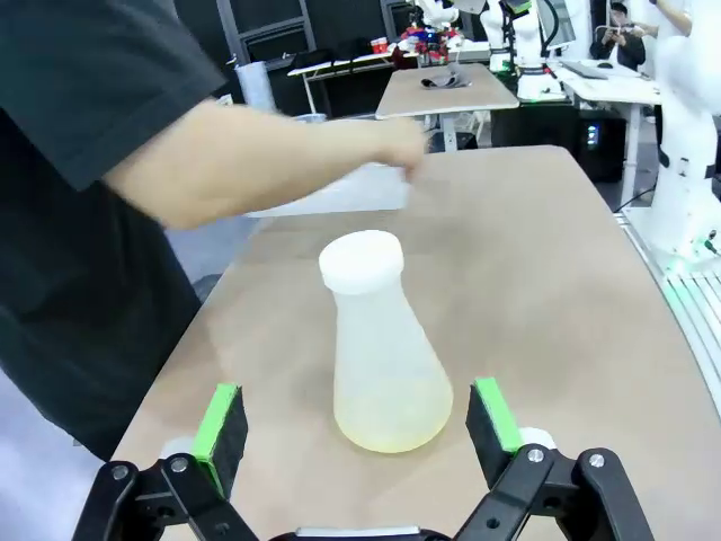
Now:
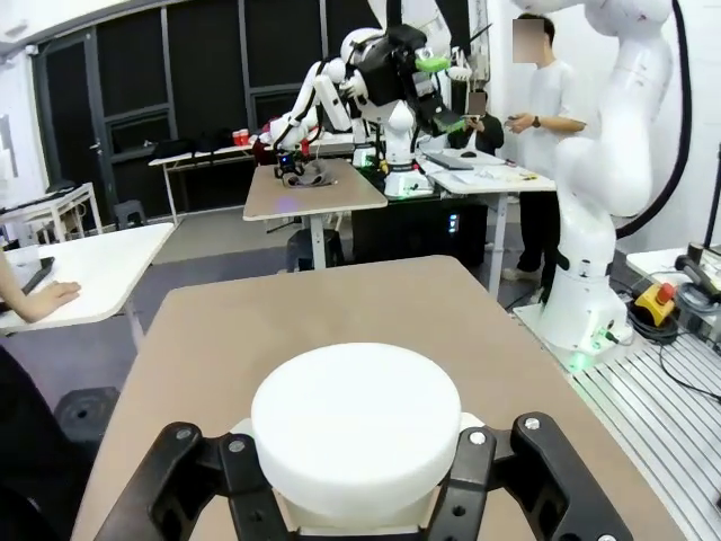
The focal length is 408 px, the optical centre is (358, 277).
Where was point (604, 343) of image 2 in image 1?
[704, 252]
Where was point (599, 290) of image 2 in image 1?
[700, 193]
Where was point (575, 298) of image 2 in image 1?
[675, 198]
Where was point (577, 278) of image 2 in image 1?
[677, 177]
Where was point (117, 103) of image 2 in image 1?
[250, 18]
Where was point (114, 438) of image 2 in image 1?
[228, 282]
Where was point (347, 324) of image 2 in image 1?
[449, 196]
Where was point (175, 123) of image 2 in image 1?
[312, 35]
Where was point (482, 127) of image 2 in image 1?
[623, 41]
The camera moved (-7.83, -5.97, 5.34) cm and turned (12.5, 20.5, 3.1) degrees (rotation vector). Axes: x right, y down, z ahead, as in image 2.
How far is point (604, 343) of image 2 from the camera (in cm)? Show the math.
Match in image 1: (704, 252)
Lens distortion: too large to triangulate
Depth by eye ≈ 70.4 cm
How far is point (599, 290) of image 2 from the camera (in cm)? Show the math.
Match in image 1: (700, 193)
Lens distortion: too large to triangulate
Depth by eye ≈ 66.8 cm
